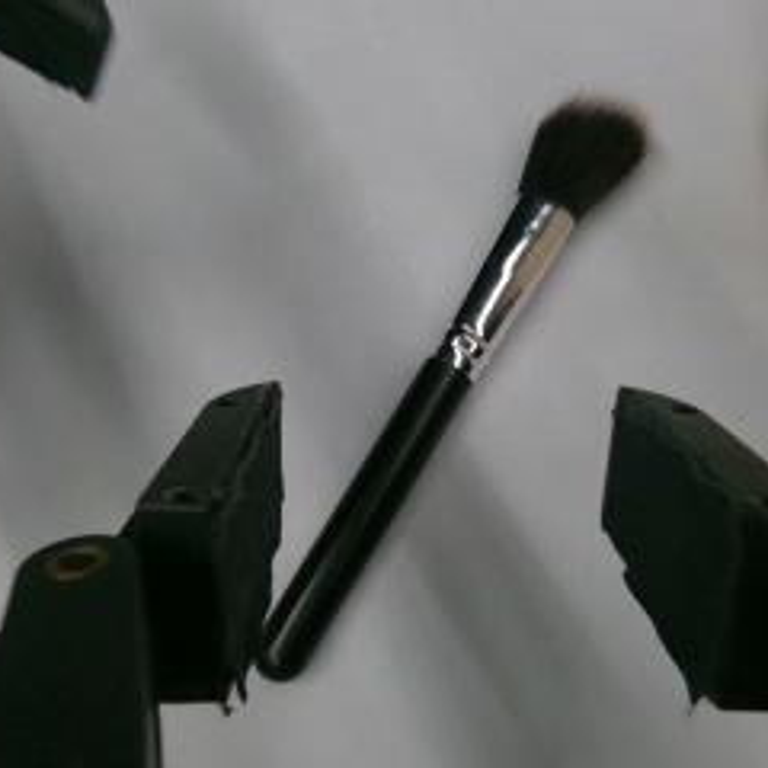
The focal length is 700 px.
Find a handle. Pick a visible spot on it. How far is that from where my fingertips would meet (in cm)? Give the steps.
Where the fingertips would meet: pixel (431, 437), depth ≈ 11.2 cm
Handle: pixel (379, 488), depth ≈ 14.8 cm
Forward = object depth - fingertip depth = 14.8 - 11.2 = 3.6 cm
Right of the fingertips ≈ -0.8 cm
Down from the fingertips ≈ 1.3 cm
Straight-line distance = √(forward² + right² + down²) = √(3.6² + (-0.8)² + 1.3²) = 3.9 cm
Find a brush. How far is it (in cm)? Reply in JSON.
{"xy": [587, 152], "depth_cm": 16.5}
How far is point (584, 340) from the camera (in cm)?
16.1
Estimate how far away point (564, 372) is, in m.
0.16
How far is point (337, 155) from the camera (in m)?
0.18
